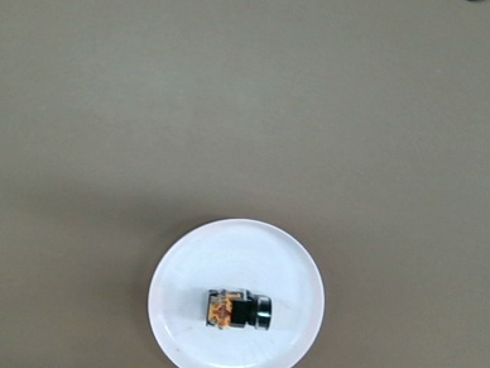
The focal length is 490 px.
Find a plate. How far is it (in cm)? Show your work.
Pixel: (226, 254)
Endpoints: (175, 363), (296, 242)
Apparent size = √((296 − 175)² + (363 − 242)²) = 171 px
Real size ≈ 18.5 cm
Depth = focal length × real size / apparent size = 490 × 18.5 / 171 = 53.0 cm
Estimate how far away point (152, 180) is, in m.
0.506
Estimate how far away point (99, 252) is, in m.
0.522
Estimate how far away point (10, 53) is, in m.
0.482
